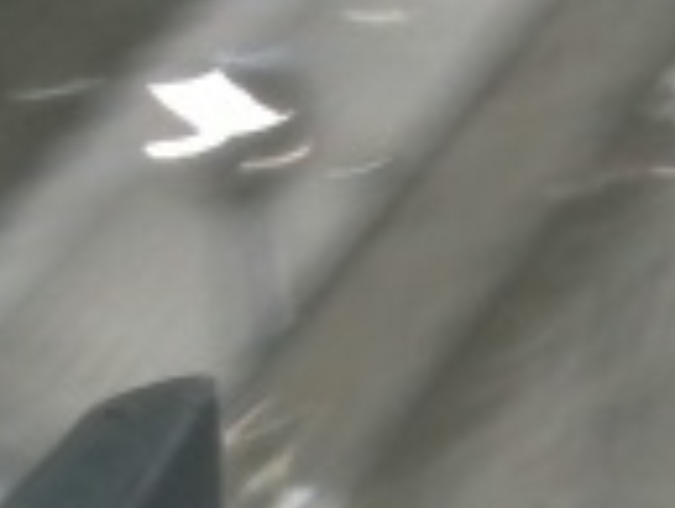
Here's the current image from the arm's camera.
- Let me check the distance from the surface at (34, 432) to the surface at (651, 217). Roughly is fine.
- Approx. 163 mm.
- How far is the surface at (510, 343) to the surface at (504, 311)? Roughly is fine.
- Approx. 10 mm.
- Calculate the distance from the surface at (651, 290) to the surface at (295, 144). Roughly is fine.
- Approx. 120 mm.
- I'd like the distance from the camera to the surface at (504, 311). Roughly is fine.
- Approx. 270 mm.
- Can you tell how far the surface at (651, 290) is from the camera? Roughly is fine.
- Approx. 260 mm.
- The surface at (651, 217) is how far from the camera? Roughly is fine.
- Approx. 275 mm.
